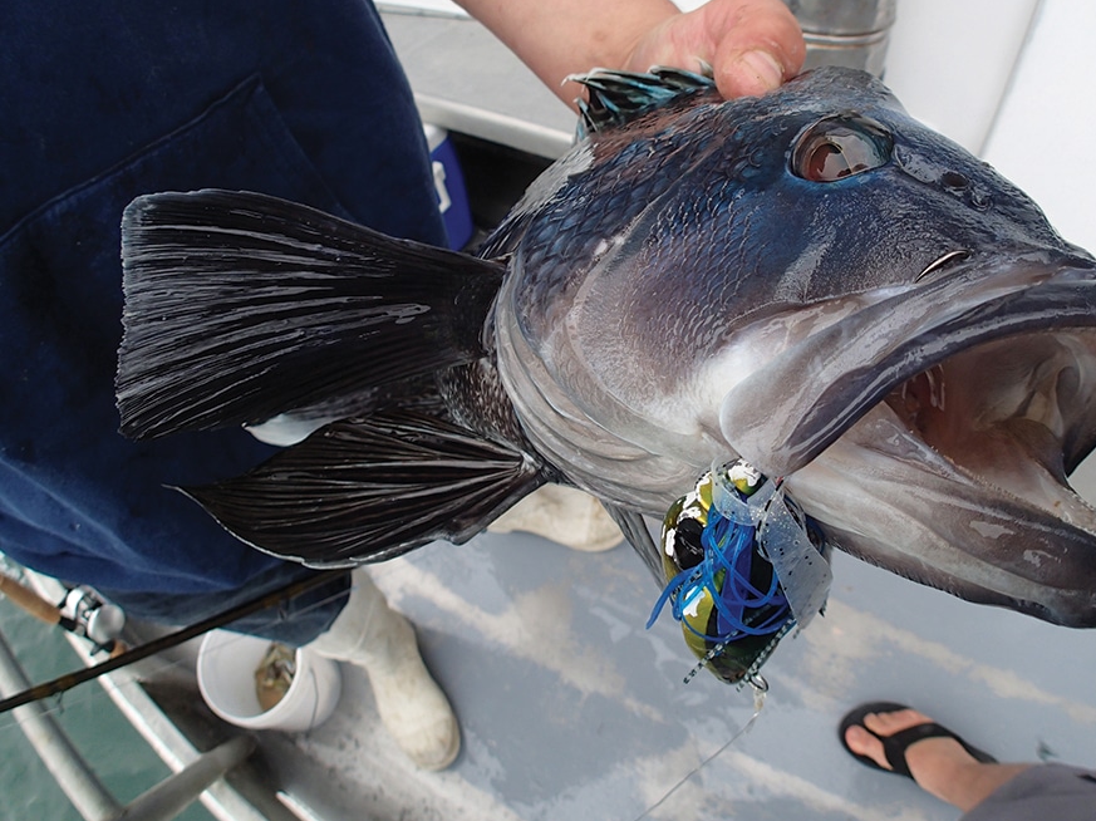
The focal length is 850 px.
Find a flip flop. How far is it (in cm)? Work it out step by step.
Pixel: (899, 738)
Edges: (838, 727), (997, 761)
Span in pixels = √((997 - 838)² + (761 - 727)²) = 163 px
Real span ≈ 19.0 cm
Depth = focal length · real span / span in pixels = 850 · 19.0 / 163 = 99.1 cm
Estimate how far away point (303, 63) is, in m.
0.686
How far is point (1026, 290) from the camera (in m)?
0.398
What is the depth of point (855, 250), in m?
0.440
